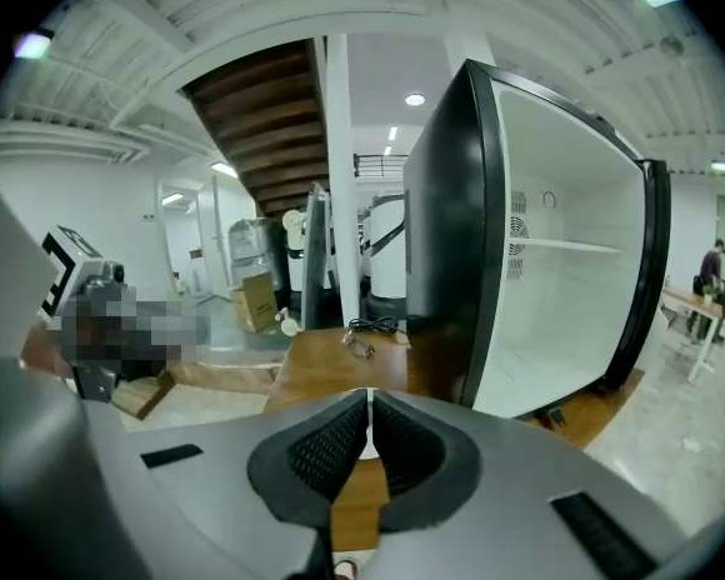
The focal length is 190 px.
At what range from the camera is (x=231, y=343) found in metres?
2.06

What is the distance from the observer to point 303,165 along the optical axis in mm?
2898

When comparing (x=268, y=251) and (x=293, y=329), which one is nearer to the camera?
(x=293, y=329)

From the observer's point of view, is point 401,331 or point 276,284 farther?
point 276,284

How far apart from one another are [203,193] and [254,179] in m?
1.36

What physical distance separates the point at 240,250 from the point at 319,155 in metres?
1.92

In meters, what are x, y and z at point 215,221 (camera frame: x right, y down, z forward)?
(-3.016, -1.431, 3.244)

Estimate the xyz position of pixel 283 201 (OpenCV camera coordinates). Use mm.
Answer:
(-1552, -1738, 3400)

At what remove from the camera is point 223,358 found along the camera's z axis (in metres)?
1.78

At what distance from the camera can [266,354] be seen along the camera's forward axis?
1843 millimetres

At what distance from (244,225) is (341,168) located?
186.1 cm

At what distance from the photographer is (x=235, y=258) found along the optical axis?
2.53m

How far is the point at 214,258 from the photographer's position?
3.47 m

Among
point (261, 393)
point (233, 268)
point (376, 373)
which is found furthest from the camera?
point (233, 268)

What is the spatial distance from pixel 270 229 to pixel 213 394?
2.37m

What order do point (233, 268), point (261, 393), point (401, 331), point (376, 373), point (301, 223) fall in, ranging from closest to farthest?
1. point (376, 373)
2. point (401, 331)
3. point (301, 223)
4. point (261, 393)
5. point (233, 268)

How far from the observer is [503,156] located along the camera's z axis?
194 millimetres

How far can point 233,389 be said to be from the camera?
5.811 feet

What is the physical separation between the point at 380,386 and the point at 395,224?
4.895 feet

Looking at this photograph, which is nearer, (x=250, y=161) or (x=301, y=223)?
(x=301, y=223)

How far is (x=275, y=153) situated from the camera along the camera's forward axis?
2615 millimetres

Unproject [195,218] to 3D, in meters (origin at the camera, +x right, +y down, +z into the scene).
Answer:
(-3.598, -1.593, 3.209)

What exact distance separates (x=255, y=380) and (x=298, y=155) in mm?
3256
